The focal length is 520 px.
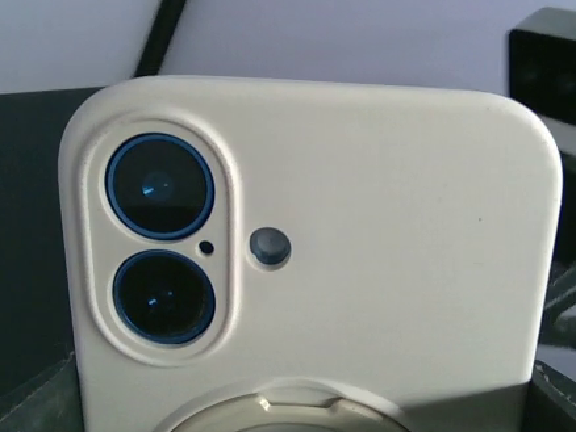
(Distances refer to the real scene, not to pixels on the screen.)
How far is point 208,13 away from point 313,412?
31.75 inches

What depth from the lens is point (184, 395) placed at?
0.267 ft

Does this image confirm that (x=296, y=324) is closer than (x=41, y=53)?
Yes

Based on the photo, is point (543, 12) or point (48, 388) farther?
point (543, 12)

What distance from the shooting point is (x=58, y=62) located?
743mm

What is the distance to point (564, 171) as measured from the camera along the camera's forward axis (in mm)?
232

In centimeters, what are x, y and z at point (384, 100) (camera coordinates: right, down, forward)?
(1.4, -1.6, 7.2)

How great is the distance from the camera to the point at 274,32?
0.752m

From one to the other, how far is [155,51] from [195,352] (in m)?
0.844

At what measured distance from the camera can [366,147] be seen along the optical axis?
7.3cm

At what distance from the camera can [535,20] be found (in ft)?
0.729

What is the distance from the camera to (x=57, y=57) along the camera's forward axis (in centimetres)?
73.5

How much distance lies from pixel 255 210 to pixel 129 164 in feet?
0.062

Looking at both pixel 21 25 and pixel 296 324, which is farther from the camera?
pixel 21 25

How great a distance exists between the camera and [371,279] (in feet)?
0.254

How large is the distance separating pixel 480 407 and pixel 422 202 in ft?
0.118

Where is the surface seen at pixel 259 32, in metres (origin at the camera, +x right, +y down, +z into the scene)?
(-0.041, -0.272, 0.763)

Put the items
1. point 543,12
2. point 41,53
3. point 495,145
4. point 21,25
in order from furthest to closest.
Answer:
1. point 41,53
2. point 21,25
3. point 543,12
4. point 495,145

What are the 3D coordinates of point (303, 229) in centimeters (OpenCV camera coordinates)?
(0.2, 0.2, 7.5)

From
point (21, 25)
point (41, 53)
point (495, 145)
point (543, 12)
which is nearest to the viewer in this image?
point (495, 145)

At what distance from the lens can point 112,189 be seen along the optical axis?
7.4cm

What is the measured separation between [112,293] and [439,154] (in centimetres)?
5.2
